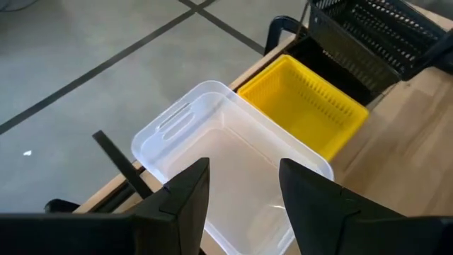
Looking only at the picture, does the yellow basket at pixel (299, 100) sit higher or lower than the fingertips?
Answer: The yellow basket at pixel (299, 100) is higher in the picture.
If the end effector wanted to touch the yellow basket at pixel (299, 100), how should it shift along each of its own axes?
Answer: Move 11.9 cm right, 3.6 cm down and 31.3 cm forward.
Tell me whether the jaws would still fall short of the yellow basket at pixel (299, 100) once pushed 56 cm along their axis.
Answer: no
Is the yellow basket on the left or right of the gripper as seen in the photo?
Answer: Right, as far as I can tell.
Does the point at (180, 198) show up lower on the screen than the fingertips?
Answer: Yes.
